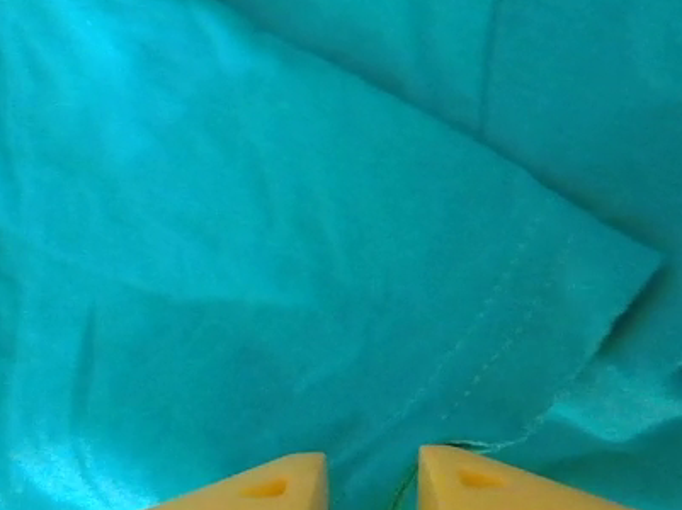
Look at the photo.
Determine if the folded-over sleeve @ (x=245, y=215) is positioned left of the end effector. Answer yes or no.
yes
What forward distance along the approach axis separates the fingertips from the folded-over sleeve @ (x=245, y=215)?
Approximately 5.5 cm.
